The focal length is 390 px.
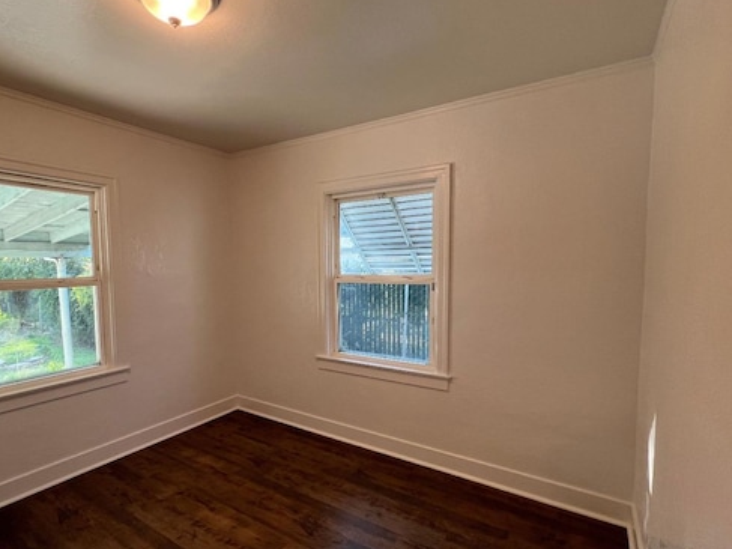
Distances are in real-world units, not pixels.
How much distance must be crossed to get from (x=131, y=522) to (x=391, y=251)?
2313mm

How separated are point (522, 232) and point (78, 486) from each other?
3.13 m

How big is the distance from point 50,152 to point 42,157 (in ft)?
0.19

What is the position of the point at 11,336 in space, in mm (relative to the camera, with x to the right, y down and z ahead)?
(-2154, 373, 2121)

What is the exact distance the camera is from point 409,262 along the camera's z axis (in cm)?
285

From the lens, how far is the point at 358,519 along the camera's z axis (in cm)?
208

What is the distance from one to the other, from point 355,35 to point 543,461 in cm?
247

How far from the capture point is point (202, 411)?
321 cm

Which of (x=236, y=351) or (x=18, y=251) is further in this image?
(x=236, y=351)

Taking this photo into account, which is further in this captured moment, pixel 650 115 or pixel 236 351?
pixel 236 351

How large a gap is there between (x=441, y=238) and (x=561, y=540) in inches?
69.1

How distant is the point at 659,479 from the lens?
1.52m

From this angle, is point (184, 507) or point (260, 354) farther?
point (260, 354)

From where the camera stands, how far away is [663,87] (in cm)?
185

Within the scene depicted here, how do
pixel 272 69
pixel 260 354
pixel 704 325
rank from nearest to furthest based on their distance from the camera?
1. pixel 704 325
2. pixel 272 69
3. pixel 260 354

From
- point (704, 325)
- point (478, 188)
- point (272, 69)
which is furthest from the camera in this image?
point (478, 188)

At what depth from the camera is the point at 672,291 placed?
1473 millimetres

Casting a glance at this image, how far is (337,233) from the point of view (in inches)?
123

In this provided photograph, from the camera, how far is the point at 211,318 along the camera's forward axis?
132 inches

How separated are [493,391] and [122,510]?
7.54 ft

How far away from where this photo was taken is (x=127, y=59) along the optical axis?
184 cm

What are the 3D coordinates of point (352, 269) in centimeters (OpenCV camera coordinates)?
(-13, -3, 308)

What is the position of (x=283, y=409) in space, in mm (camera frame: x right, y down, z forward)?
(-739, 1185, 3295)
